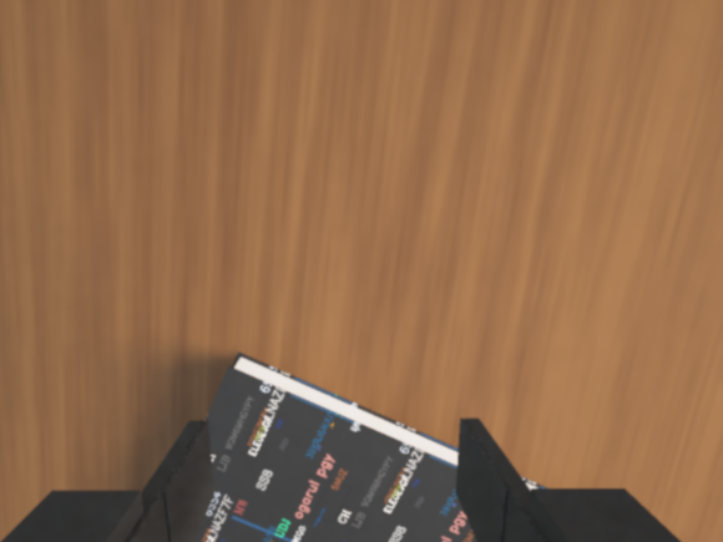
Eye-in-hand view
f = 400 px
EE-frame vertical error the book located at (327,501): down by 6.3 cm
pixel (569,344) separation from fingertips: 12.9 cm
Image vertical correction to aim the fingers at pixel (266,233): up
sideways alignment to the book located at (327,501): left by 0.2 cm
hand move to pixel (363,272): right by 1.3 cm / up by 2.9 cm / forward by 8.3 cm
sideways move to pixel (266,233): left by 2.7 cm
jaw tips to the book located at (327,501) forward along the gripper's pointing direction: 6.4 cm
